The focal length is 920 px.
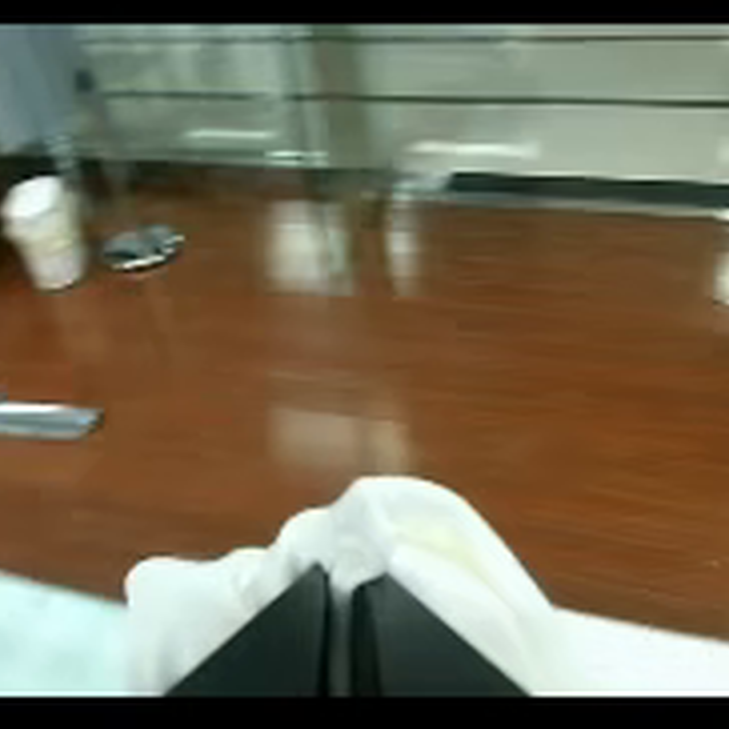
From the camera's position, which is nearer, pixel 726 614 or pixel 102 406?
pixel 726 614

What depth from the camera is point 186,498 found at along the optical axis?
92.7 centimetres

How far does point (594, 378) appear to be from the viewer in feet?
3.25

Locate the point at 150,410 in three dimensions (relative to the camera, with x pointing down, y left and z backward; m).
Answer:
(0.053, 0.245, -1.041)

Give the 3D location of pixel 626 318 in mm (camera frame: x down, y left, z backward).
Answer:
(-52, -300, -1065)

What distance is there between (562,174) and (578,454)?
50.3cm

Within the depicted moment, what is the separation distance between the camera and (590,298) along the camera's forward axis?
110.2 cm

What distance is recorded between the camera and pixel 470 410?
38.40 inches

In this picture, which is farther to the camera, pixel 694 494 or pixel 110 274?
pixel 110 274

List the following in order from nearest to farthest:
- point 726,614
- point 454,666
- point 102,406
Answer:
point 454,666, point 726,614, point 102,406

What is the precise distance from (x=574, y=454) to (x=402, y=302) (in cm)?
33.2

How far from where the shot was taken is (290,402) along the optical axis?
1.02 meters

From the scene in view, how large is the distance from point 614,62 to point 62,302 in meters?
0.77

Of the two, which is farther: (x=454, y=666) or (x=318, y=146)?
(x=318, y=146)

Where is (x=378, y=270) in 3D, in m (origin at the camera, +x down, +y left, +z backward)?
(-0.122, -0.018, -1.204)

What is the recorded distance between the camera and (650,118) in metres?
1.18

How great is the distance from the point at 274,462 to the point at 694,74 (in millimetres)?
679

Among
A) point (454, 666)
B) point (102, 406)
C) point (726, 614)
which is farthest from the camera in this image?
point (102, 406)

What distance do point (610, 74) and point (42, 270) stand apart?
30.98 inches

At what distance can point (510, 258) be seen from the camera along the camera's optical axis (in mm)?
1188

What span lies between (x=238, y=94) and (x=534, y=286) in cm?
55.0

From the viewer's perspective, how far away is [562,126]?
4.019ft

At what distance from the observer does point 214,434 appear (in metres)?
1.00
